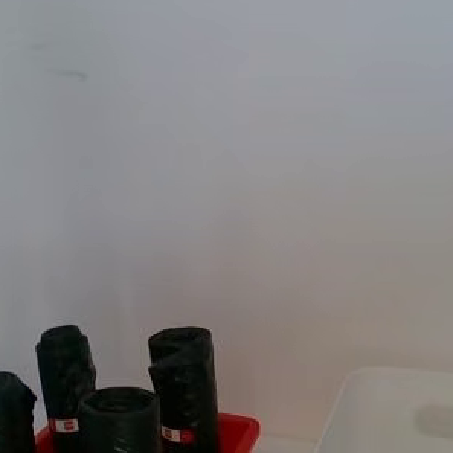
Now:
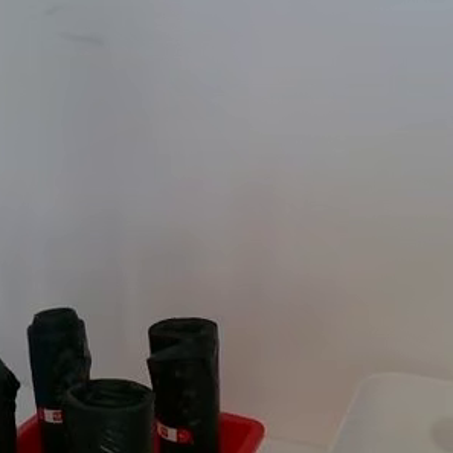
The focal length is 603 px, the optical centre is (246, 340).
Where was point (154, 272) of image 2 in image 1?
[147, 286]
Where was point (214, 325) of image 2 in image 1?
[208, 333]
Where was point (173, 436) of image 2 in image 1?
[176, 437]
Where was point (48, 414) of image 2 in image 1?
[59, 424]
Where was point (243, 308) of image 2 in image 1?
[233, 315]
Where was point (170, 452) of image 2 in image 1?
[174, 451]
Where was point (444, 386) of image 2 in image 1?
[423, 375]
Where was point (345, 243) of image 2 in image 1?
[324, 248]
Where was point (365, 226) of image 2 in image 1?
[341, 232]
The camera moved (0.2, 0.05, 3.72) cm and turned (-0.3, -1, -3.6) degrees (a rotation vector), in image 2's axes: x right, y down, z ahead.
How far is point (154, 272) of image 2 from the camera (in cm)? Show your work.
Match in image 1: (147, 286)
Lens distortion: small
Without the rotation = (147, 286) rotated by (0.3, 1, 3.6) degrees = (161, 277)
Parallax in x = 161 − 154 = 7 px, too small to triangulate
Estimated depth ≈ 56.9 cm
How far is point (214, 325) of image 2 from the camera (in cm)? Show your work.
Match in image 1: (208, 333)
Lens distortion: small
Without the rotation = (208, 333) rotated by (0.3, 1, 3.6) degrees = (219, 328)
Parallax in x = 219 − 214 = 5 px, too small to triangulate
Estimated depth ≈ 40.8 cm
